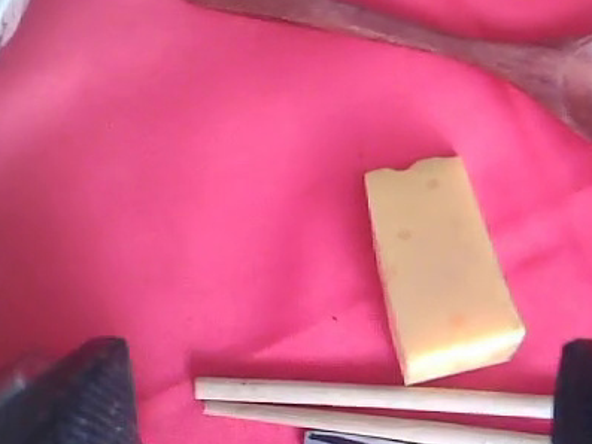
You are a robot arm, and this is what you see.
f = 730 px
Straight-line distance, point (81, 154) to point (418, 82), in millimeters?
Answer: approx. 115 millimeters
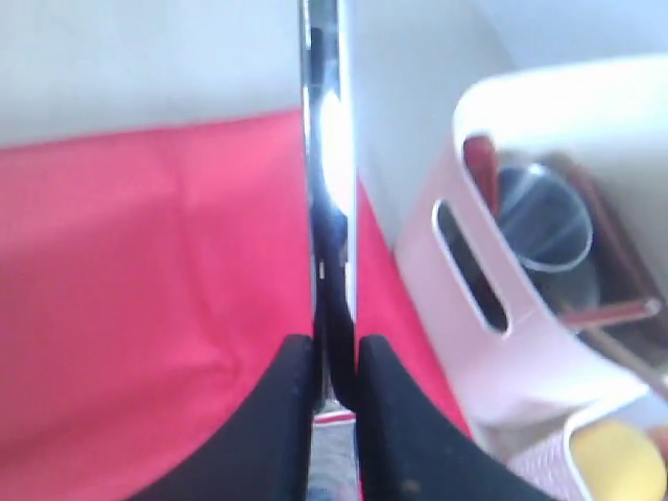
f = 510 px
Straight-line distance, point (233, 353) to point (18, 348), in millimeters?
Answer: approx. 126 millimeters
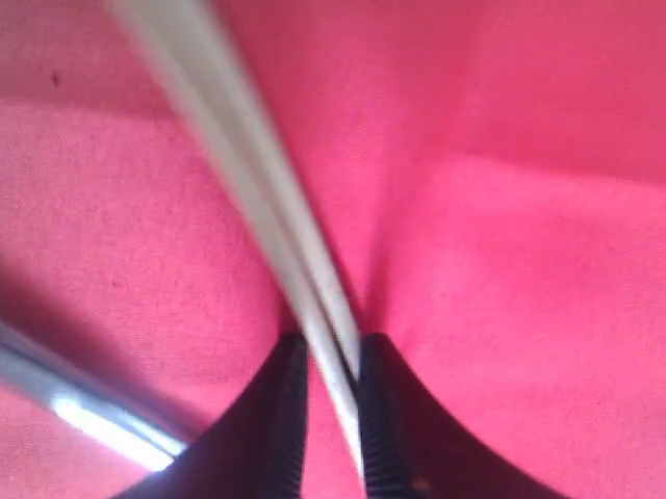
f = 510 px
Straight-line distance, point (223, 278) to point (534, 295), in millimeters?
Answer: approx. 78 millimeters
